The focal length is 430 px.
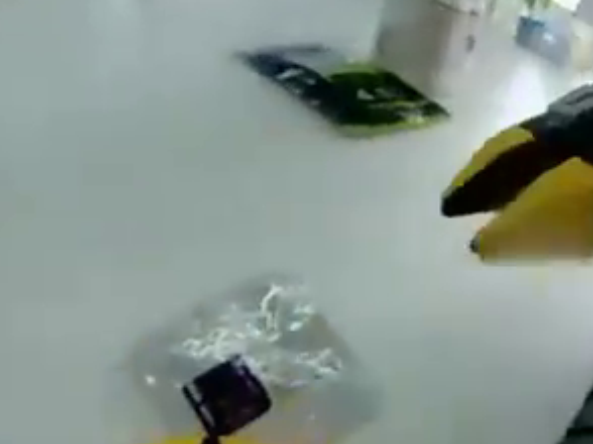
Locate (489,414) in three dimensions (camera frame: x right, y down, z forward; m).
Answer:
(0.078, 0.071, 0.142)

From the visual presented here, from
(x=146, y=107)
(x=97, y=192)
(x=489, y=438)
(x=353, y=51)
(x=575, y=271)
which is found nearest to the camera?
(x=489, y=438)

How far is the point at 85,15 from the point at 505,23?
0.98 meters

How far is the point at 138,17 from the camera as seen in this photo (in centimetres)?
41.0

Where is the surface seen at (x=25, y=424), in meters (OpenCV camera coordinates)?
(-0.083, 0.065, 0.104)

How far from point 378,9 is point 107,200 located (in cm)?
59.5

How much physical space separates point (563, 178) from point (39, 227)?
205 mm

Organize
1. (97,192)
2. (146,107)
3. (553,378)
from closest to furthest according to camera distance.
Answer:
(553,378) < (97,192) < (146,107)

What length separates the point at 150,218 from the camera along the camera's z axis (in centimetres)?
18.4

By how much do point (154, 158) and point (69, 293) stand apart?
3.78 inches

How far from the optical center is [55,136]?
21.9 cm

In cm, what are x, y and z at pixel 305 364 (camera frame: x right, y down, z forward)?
(0.4, 5.0, 14.6)

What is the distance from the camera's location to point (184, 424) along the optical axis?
0.12 metres

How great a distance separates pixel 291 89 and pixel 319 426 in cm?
23.9

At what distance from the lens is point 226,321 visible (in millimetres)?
152

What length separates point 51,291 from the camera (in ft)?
0.47

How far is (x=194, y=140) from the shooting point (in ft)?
0.78

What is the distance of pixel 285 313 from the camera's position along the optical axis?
16.0cm

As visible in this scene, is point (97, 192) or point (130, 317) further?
point (97, 192)

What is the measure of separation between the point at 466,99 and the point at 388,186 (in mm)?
207

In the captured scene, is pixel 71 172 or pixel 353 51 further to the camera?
pixel 353 51

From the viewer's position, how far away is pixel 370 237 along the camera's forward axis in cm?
20.3
